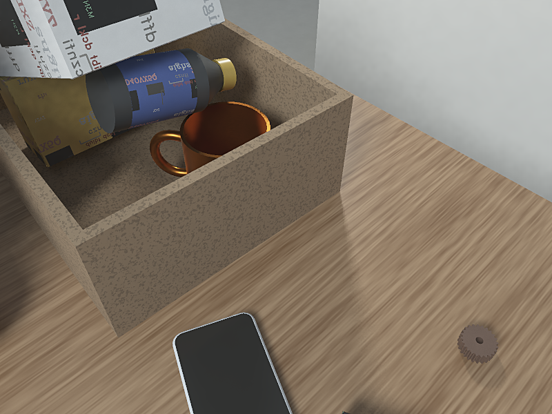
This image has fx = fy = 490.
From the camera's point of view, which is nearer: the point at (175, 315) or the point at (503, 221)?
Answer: the point at (175, 315)
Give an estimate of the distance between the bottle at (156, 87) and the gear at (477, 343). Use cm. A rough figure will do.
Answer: approximately 33 centimetres
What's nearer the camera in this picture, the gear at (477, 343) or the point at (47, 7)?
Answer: the point at (47, 7)
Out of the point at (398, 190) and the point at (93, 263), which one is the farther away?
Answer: the point at (398, 190)
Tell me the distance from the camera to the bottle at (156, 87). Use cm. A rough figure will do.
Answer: approximately 41 centimetres
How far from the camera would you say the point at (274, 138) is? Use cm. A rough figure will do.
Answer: approximately 39 centimetres
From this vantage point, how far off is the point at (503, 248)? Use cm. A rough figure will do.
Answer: approximately 47 centimetres
